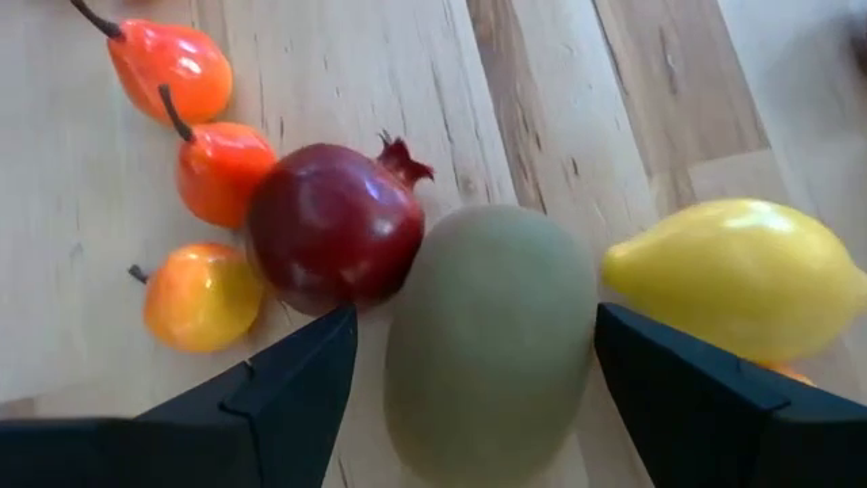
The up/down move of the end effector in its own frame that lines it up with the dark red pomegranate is 23 mm up.
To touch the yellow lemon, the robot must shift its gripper 62 mm to the right, 10 mm up and 3 mm forward.
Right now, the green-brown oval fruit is 10 mm from the gripper tips.
